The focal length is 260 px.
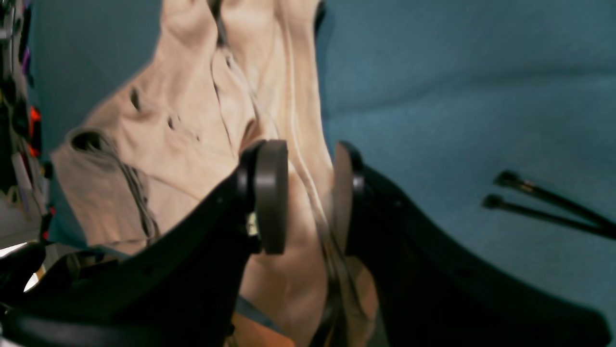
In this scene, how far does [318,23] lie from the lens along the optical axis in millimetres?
128

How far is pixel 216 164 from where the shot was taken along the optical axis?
165 millimetres

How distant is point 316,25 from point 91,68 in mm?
295

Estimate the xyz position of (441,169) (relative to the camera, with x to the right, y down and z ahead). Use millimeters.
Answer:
(56, -2, 111)

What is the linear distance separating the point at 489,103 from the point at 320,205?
0.08 m

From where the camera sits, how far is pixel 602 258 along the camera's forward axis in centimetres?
8.9

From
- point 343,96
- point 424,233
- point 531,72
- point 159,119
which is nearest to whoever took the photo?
point 424,233

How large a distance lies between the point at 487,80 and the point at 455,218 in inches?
2.18

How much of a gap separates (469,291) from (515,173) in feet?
0.24

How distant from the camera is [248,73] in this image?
14.6 cm

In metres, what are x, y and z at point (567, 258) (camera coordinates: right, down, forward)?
(0.094, 0.030, 0.094)

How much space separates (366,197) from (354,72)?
6.8 cm

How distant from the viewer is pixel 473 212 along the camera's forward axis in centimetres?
10.8

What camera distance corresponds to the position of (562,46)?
3.39 inches

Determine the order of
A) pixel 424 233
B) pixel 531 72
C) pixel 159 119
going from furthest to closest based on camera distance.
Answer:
pixel 159 119, pixel 531 72, pixel 424 233

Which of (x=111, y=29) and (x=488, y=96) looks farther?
(x=111, y=29)

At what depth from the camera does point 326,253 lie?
131mm

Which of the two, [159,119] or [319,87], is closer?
[319,87]

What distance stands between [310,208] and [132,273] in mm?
88

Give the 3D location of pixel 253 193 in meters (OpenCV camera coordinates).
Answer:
(-0.018, 0.006, 0.088)

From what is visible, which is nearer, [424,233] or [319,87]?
[424,233]

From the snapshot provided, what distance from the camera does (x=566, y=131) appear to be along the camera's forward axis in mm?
89

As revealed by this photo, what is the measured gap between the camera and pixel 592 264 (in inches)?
3.57
